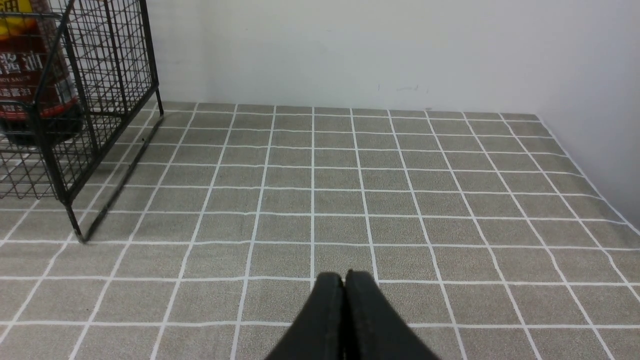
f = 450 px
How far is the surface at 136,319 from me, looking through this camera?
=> 30.4 cm or so.
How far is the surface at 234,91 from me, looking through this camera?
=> 58.1 cm or so.
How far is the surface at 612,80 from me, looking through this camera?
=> 56.1 cm or so.
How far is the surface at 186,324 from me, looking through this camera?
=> 30.2 cm or so.
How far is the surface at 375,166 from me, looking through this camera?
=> 47.4 cm or so.
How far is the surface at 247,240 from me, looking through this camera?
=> 37.2 cm or so.
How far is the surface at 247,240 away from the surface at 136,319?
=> approx 10.2 cm
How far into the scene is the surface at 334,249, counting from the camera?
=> About 36.6 cm from the camera.
